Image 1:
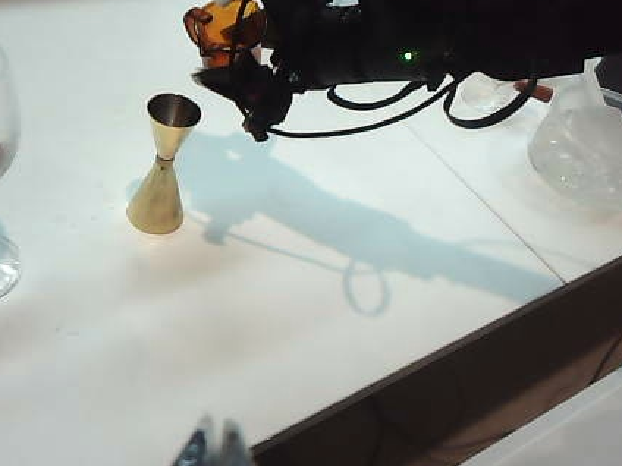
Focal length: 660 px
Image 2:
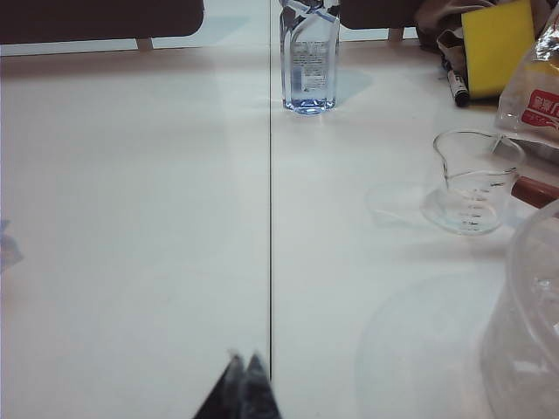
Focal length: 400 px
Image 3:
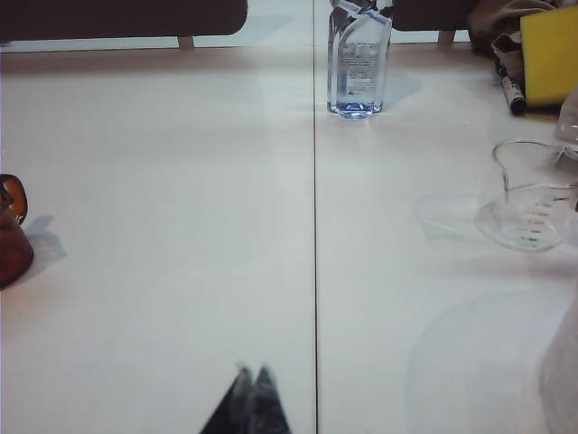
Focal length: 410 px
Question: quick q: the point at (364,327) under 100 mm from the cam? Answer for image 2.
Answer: no

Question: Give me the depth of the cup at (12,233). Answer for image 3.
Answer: approximately 270 mm

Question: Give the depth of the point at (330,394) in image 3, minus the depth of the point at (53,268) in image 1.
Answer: -339 mm

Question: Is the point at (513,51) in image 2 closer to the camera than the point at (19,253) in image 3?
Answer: no

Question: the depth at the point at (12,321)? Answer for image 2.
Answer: approximately 241 mm

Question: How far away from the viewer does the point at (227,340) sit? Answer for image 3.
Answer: approximately 233 mm

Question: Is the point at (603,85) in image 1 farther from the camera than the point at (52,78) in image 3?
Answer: yes

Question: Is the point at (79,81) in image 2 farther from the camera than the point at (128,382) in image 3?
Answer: yes

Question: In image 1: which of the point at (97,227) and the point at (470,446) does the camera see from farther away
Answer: the point at (470,446)

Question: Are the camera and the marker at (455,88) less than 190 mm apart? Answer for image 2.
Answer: no

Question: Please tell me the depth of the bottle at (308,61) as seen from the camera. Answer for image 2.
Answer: approximately 417 mm

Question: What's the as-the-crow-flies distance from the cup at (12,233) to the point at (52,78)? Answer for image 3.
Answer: approximately 388 mm

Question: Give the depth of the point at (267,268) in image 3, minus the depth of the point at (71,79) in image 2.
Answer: -277 mm

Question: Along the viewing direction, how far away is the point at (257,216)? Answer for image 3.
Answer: approximately 320 mm

